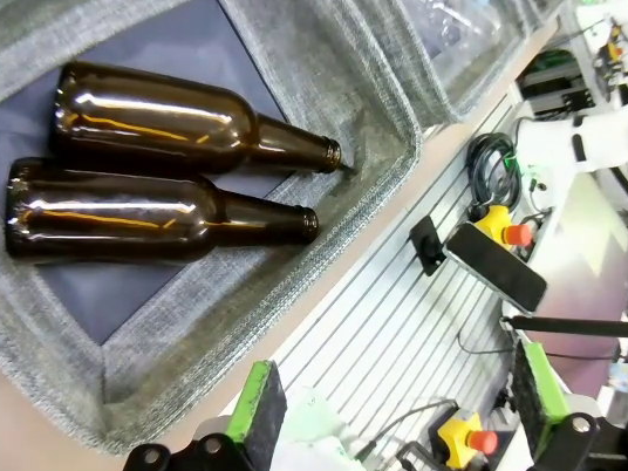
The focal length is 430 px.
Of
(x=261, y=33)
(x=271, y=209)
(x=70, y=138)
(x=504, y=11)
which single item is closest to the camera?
(x=70, y=138)

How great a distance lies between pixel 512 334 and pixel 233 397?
0.689 meters

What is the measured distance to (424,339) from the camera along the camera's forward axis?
24.97 inches

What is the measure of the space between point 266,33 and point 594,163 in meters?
0.717

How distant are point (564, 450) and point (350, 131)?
28.3 cm

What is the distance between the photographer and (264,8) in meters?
0.294

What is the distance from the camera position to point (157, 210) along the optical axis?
0.212 metres

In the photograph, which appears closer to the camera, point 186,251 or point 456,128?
point 186,251

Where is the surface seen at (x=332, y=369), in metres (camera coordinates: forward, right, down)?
(0.522, 0.023, 0.171)

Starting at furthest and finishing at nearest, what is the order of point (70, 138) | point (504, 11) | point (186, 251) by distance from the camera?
point (504, 11)
point (186, 251)
point (70, 138)

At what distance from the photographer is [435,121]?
0.330 m

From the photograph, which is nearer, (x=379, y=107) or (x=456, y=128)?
(x=379, y=107)

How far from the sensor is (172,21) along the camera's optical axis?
263 millimetres

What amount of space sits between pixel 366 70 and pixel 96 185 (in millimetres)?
195

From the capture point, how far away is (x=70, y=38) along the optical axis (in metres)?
0.217

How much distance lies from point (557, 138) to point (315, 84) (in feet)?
2.127

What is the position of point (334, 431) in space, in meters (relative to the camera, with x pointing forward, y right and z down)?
(0.509, 0.026, 0.253)

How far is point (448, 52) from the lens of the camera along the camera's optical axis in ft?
1.495

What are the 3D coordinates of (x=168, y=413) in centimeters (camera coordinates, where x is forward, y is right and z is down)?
(18.2, -7.0, 8.4)

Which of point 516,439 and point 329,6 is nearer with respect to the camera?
point 329,6

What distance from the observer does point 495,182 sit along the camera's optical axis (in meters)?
0.749

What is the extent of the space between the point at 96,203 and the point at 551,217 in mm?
918

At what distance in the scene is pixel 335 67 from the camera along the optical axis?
1.002ft
